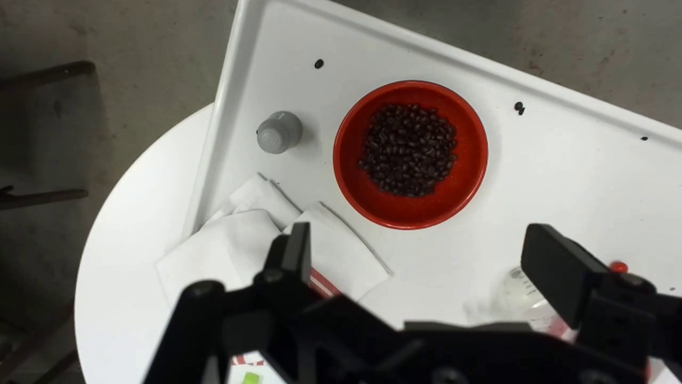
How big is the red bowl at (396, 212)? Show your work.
Real size: about 16.2 cm
Opposite edges: (333, 154), (487, 154)
Apparent size = 487 - 333 = 154 px
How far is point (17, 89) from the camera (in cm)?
99.5
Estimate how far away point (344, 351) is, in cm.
8.3
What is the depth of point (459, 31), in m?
1.11
